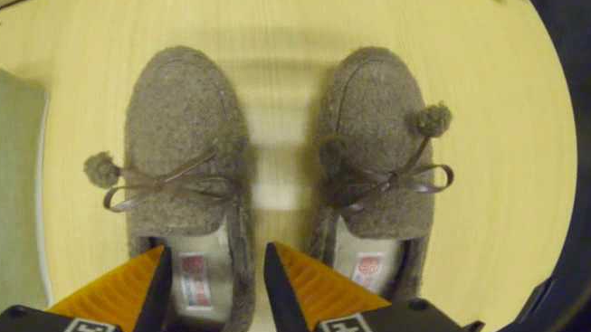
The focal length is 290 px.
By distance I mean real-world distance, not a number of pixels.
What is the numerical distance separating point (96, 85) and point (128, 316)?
0.220 m

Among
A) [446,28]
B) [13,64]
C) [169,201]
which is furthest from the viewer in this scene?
[446,28]

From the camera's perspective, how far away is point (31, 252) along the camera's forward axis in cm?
17.1

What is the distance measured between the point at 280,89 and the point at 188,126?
0.307 feet

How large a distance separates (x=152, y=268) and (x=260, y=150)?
0.127 metres

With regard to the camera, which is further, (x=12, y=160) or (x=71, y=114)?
(x=71, y=114)

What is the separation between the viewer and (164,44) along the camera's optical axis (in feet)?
0.690

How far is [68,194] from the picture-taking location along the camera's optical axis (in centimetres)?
19.0

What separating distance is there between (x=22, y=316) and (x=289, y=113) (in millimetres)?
219

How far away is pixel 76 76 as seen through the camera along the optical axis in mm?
195

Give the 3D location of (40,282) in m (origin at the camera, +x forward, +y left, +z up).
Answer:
(0.177, 0.226, -0.145)

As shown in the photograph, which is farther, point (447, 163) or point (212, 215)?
point (447, 163)

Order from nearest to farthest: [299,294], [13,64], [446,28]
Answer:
1. [299,294]
2. [13,64]
3. [446,28]

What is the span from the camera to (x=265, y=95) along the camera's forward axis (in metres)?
0.221

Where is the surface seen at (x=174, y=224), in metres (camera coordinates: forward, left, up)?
(0.144, 0.062, -0.038)

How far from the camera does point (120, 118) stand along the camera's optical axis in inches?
7.93

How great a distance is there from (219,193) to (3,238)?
0.637ft

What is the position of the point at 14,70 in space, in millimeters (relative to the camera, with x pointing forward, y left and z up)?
(179, 283, 109)

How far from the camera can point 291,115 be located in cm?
22.4

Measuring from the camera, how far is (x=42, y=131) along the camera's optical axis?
0.187 metres

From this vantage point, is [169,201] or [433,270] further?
[433,270]

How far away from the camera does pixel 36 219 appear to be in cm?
17.9

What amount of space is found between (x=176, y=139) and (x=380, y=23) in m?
0.231
